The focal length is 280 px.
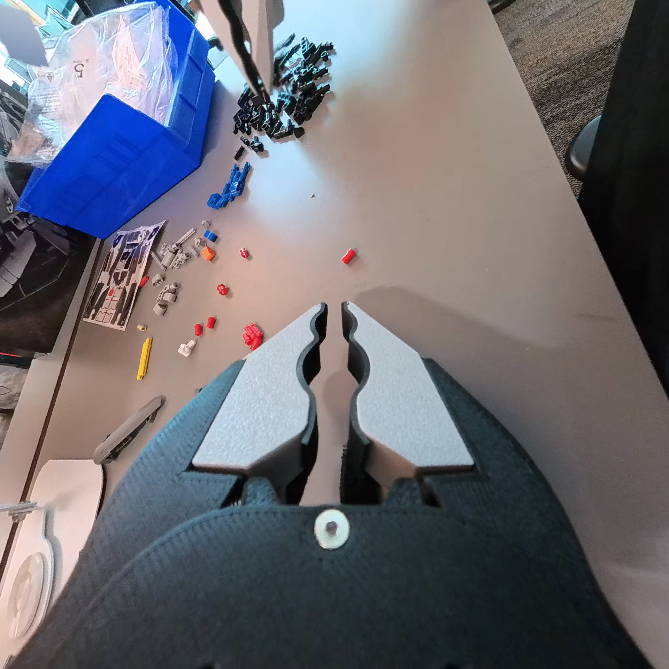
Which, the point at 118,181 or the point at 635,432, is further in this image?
the point at 118,181

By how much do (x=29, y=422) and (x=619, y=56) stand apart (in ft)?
2.30

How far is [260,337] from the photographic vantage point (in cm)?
20.7

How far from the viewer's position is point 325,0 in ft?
1.03

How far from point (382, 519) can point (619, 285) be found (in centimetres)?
14.0

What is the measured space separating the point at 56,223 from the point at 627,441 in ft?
2.33

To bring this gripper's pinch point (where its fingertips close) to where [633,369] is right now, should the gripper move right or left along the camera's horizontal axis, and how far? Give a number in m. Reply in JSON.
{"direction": "right", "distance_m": 0.110}

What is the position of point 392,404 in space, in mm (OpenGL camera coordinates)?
(16, -19, -78)

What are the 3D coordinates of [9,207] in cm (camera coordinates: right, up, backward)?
(-48.8, 19.1, -42.2)

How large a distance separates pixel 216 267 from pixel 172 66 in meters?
0.29

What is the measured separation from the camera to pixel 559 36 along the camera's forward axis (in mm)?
971

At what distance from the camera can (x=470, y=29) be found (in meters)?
0.19

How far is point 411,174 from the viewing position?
18.2cm

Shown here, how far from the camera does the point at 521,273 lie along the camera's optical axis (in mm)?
132

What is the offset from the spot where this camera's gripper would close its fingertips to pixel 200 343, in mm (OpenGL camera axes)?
(-120, -23, -99)

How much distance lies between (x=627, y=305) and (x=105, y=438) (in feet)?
1.36

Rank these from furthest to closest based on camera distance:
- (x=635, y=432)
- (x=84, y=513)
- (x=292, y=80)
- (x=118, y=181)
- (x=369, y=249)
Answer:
(x=118, y=181) → (x=292, y=80) → (x=84, y=513) → (x=369, y=249) → (x=635, y=432)

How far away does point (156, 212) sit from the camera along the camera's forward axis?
1.295ft

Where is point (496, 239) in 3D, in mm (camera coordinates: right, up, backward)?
(82, 48, -142)

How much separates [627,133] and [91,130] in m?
0.45

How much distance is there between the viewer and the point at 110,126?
0.985 feet

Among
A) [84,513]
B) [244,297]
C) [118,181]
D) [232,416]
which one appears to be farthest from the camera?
[118,181]

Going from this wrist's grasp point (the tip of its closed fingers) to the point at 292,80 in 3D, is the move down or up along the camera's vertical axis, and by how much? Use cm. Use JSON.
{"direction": "up", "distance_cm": 25.4}

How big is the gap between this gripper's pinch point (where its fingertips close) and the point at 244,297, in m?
0.12

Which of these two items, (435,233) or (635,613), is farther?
(435,233)

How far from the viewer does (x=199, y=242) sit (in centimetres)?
29.0

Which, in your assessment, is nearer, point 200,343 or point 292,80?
point 200,343
